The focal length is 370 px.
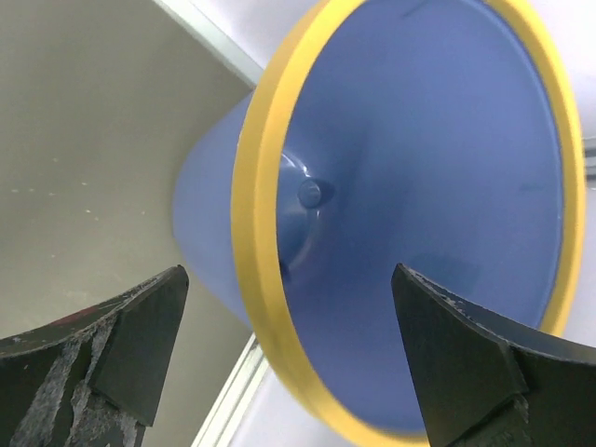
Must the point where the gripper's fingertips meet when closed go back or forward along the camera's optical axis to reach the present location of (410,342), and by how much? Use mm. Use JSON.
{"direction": "back", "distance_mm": 21}

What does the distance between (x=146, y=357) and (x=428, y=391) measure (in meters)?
0.086

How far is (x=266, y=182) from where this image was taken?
124 millimetres

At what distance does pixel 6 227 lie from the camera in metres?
0.306

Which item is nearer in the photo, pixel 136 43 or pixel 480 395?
pixel 480 395

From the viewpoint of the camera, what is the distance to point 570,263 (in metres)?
0.246

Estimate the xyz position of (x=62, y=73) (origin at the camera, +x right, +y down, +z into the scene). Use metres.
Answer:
(-0.209, -0.137, 0.321)

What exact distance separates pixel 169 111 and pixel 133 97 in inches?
1.39

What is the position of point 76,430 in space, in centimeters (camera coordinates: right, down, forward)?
(-4.6, 4.2, 7.5)

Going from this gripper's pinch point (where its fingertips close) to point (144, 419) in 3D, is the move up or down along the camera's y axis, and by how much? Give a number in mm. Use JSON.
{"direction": "down", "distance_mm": 38}

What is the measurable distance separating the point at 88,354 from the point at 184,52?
0.370 metres

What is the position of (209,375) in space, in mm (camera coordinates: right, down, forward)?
(-98, 166, 405)

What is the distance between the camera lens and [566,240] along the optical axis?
249 millimetres

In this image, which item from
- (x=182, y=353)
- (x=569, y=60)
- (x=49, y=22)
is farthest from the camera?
(x=182, y=353)

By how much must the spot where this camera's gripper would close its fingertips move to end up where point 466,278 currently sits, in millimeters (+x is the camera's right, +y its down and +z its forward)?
(130, 19, 123)

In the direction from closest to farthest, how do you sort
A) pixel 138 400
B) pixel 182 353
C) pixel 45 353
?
pixel 45 353 → pixel 138 400 → pixel 182 353

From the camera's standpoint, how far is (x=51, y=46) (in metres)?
0.316

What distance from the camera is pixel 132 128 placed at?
0.353 metres

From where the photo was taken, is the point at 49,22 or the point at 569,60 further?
the point at 49,22

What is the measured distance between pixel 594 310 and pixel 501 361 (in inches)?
9.70

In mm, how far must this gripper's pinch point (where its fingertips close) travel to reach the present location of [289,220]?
274

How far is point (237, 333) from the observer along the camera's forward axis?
42.0cm

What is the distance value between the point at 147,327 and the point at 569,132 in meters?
0.275

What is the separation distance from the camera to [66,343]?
0.246 feet

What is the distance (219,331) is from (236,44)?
0.320 meters

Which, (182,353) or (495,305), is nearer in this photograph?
(495,305)

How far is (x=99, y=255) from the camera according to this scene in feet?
1.125
